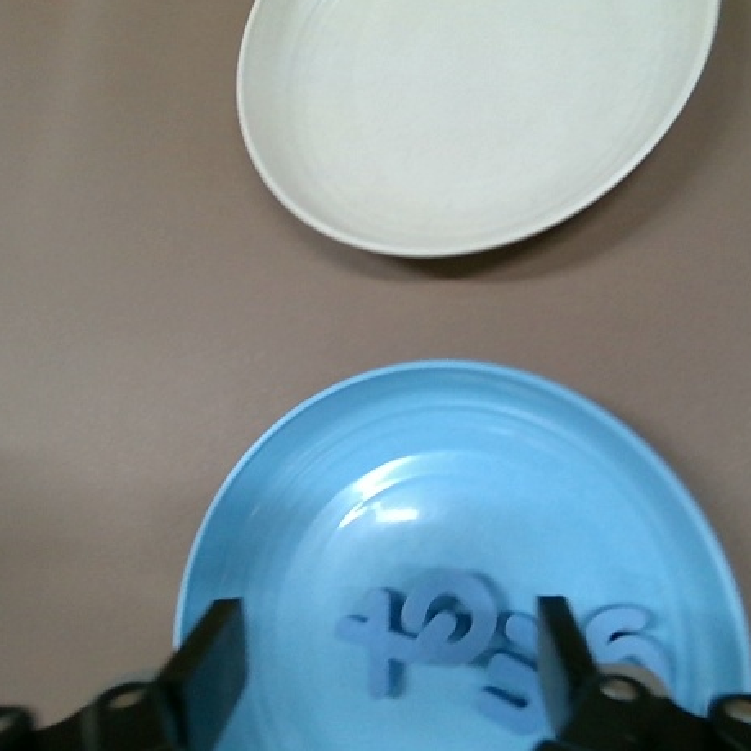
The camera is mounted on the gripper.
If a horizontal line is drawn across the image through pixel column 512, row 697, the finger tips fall above it.
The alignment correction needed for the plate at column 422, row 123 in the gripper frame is 8 mm to the right and 163 mm up.
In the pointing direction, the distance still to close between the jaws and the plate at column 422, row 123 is 139 mm.
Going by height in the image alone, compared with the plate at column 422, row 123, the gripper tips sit lower.
